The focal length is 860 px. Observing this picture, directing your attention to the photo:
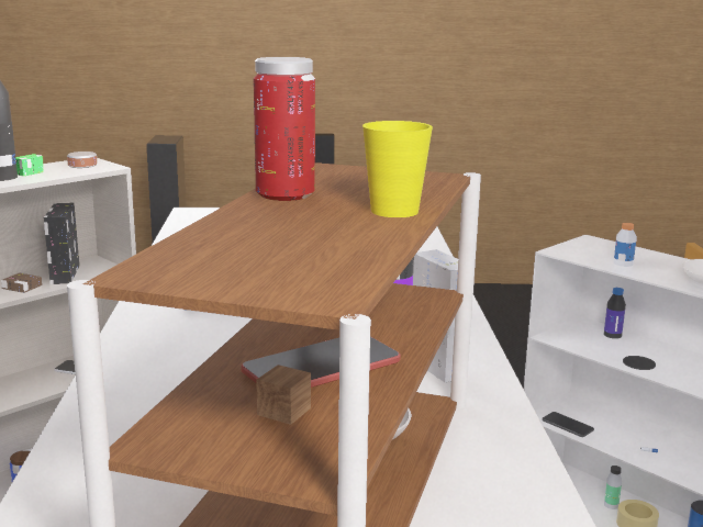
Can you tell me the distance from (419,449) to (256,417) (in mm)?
314

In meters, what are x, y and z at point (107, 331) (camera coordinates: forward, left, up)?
(1.393, 0.399, -0.110)

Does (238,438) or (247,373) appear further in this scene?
(247,373)

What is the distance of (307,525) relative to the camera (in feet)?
2.918

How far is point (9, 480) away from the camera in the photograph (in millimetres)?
2636

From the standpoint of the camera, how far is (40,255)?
2.601 m

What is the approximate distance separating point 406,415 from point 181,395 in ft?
1.111

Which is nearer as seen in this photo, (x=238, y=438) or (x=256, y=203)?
(x=238, y=438)

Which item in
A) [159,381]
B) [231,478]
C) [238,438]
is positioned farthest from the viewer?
[159,381]

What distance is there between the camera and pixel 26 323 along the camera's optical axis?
262.3cm

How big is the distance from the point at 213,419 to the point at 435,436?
37.6cm

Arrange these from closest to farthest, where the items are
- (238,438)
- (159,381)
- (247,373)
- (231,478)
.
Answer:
(231,478) → (238,438) → (247,373) → (159,381)

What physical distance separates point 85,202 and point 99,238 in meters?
0.124

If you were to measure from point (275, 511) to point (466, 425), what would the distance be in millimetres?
313

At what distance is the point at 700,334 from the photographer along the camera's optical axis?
2385mm

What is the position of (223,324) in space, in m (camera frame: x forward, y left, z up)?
(1.428, 0.214, -0.102)

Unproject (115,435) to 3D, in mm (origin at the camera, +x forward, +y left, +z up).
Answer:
(1076, 297, -217)

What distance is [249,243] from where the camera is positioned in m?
0.779

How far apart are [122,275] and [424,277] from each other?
2.045 ft

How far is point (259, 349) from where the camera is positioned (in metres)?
0.932

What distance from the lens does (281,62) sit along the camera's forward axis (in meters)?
0.882

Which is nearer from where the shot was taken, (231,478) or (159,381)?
(231,478)

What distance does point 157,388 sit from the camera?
120.2 cm
